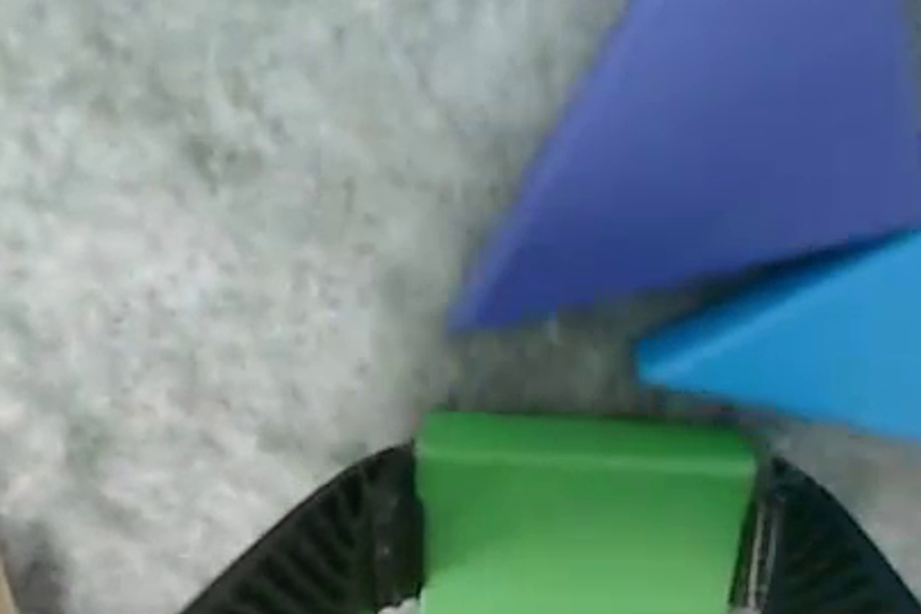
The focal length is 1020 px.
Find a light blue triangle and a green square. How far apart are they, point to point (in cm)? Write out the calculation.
Light blue triangle: at (888, 310), depth ≈ 10.2 cm
Green square: at (569, 571), depth ≈ 11.2 cm
Offset in the image plane ≈ 4.3 cm
Depth offset = 11.2 - 10.2 = 1.0 cm
Distance = √(offset in the image plane² + depth offset²) = √(4.3² + 1.0²) = 4.4 cm
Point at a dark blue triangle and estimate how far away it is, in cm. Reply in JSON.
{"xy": [740, 94], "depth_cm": 9.2}
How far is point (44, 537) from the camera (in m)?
0.126
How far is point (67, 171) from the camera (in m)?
0.106
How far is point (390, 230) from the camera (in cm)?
10.8
